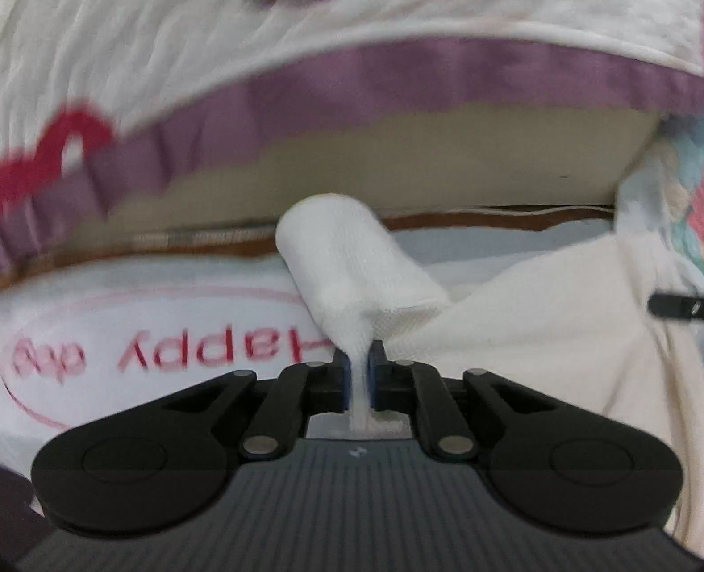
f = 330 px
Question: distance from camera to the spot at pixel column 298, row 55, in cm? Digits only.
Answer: 15.8

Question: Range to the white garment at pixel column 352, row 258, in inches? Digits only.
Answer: 7.2

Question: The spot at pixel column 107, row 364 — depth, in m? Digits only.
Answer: 0.188

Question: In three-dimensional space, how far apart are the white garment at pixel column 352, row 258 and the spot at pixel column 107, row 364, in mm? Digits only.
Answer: 189

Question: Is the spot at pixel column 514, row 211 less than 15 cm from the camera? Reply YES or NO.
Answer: NO

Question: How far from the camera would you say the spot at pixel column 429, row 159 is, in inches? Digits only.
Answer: 8.8

